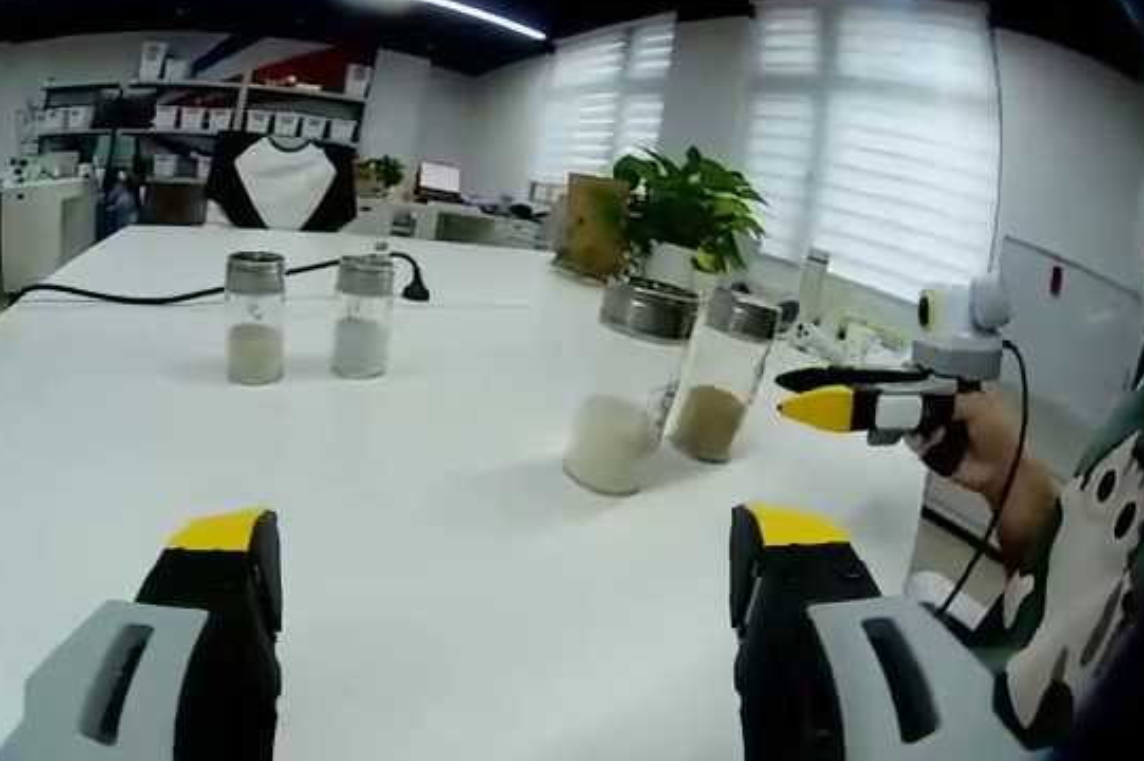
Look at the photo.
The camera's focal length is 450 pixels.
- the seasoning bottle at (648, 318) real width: 4.6cm
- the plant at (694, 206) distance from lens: 87.1cm
